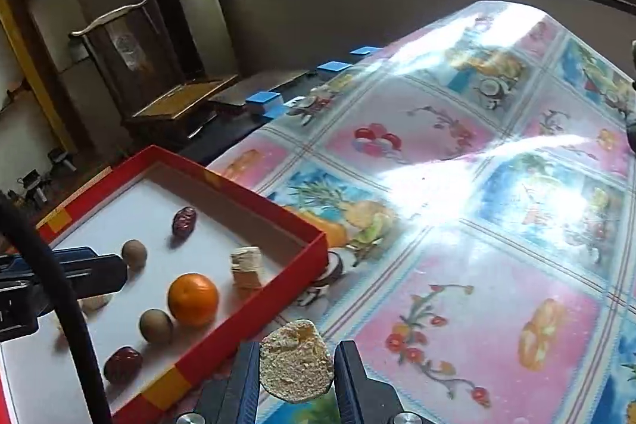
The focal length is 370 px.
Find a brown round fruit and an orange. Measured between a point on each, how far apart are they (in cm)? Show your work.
Brown round fruit: pixel (156, 327), depth ≈ 21.6 cm
Orange: pixel (193, 295), depth ≈ 21.7 cm
Difference across the image ≈ 3.2 cm
Depth difference = 21.7 − 21.6 = 0.1 cm
Straight-line distance = √(difference across the image² + depth difference²) = √(3.2² + 0.1²) = 3.2 cm
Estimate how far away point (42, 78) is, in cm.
139.3
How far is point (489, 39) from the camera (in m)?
0.359
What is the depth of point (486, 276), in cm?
21.7
